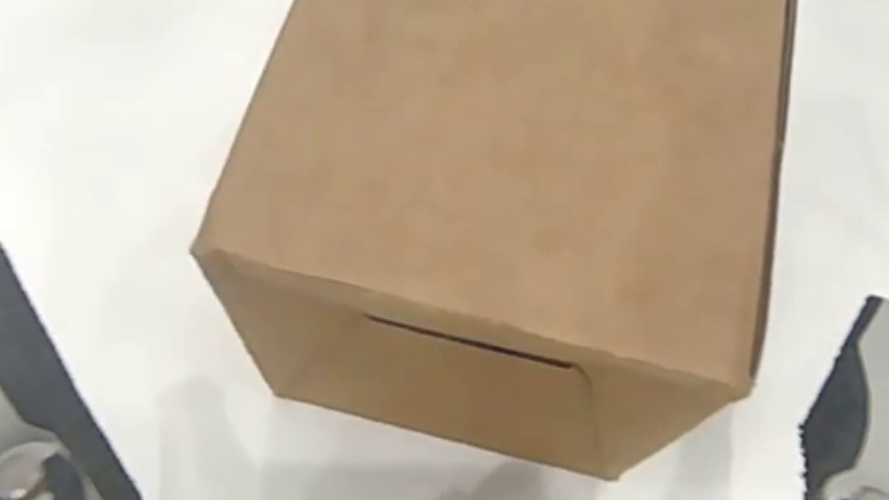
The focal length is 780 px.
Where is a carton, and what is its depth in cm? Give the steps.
Location: (509, 194)
Opposite edges: (261, 81), (776, 206)
Span in pixels = √((776 - 261)² + (206 - 81)²) = 530 px
True span ≈ 7.9 cm
Depth = focal length × true span / span in pixels = 780 × 7.9 / 530 = 11.6 cm
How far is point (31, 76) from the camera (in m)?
0.21
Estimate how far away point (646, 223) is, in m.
0.11
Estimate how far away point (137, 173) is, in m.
0.20
